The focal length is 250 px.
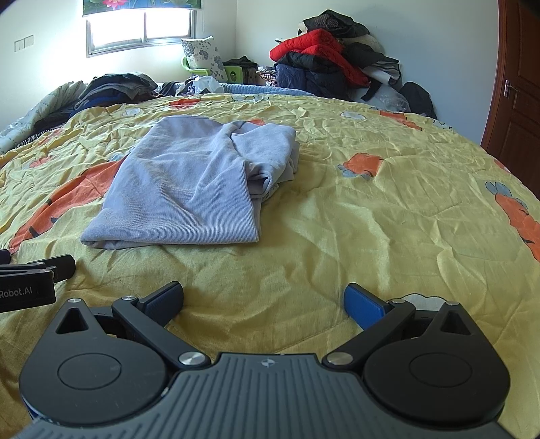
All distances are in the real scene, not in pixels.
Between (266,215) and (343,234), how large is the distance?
2.54 inches

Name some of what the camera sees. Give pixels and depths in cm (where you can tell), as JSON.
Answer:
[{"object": "brown door", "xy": [516, 88]}, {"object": "garment", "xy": [189, 188], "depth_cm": 21.3}, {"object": "quilt", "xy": [371, 209], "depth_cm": 21.9}]

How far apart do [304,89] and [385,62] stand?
711 millimetres

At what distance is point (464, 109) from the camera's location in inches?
52.18

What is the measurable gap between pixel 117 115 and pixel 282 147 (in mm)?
576

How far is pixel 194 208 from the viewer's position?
0.639ft

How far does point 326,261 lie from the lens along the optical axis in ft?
0.56

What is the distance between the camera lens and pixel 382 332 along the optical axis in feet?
0.21

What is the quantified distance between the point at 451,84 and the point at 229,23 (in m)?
2.38

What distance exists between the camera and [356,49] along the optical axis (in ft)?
4.33

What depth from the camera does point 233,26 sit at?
87.59 inches

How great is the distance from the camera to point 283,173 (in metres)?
0.24

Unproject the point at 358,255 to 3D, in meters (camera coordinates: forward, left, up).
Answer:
(0.174, -0.067, -0.021)

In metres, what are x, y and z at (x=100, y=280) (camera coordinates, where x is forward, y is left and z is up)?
(0.147, 0.117, -0.039)

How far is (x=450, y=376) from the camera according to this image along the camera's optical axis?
40mm

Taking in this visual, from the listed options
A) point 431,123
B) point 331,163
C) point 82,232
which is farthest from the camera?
point 431,123

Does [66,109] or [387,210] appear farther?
[66,109]

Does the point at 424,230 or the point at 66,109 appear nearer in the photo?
the point at 424,230
